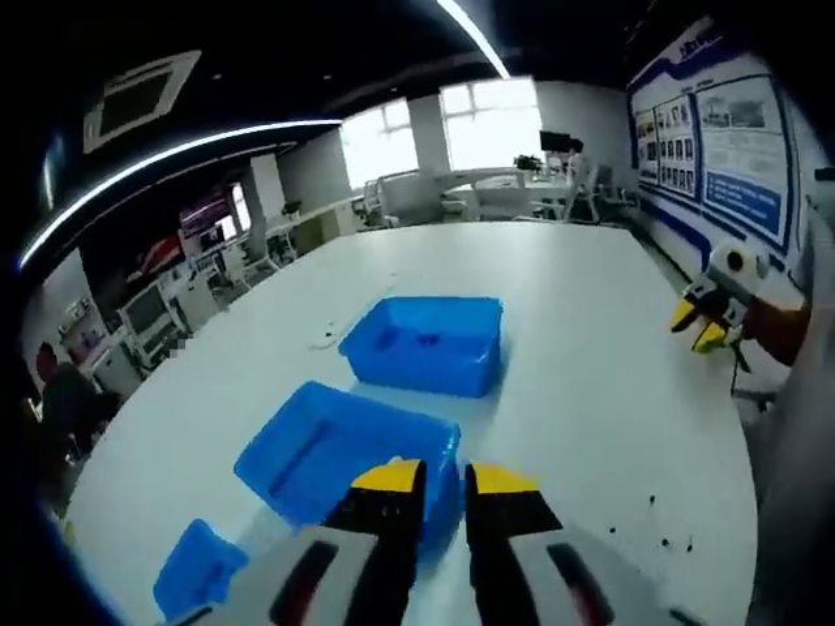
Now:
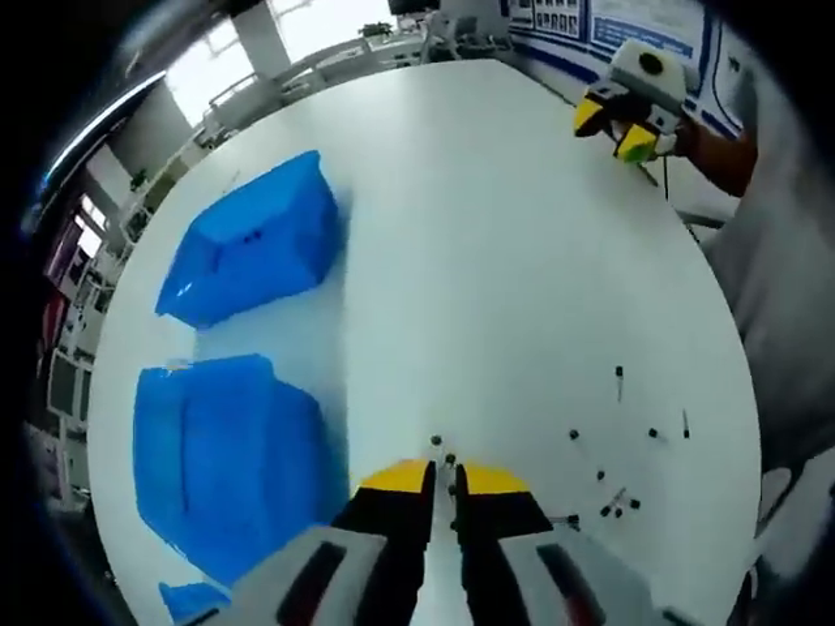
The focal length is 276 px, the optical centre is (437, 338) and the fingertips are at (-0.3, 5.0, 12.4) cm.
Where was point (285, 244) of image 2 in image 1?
[461, 360]
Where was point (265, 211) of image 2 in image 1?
[448, 327]
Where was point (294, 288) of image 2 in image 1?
[458, 392]
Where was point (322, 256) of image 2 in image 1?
[485, 383]
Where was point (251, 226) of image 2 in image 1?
[431, 330]
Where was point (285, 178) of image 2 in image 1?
[472, 311]
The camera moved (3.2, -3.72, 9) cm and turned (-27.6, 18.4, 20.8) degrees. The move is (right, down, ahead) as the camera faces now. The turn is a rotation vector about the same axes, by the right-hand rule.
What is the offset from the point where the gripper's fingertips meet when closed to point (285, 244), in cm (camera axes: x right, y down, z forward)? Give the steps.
Match in image 1: (461, 360)
Lens distortion: too large to triangulate
Estimated depth ~ 13.3 cm
Right of the camera ~ -8.7 cm
Down from the camera ~ -5.4 cm
From the fingertips = (right, down, depth) - fingertips = (-8.7, -5.4, 13.3) - (-0.3, 5.0, 12.4) = (-8.4, -10.4, 0.9) cm
If I closed now, would that point be between the fingertips? no
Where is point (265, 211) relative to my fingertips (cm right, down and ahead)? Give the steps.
Match in image 1: (448, 327)
Lens distortion: too large to triangulate
Estimated depth ~ 20.5 cm
Right of the camera ~ -16.5 cm
Down from the camera ~ -12.2 cm
From the fingertips = (right, down, depth) - fingertips = (-16.5, -12.2, 20.5) - (-0.3, 5.0, 12.4) = (-16.2, -17.2, 8.1) cm
If I closed now, would that point be between the fingertips? no
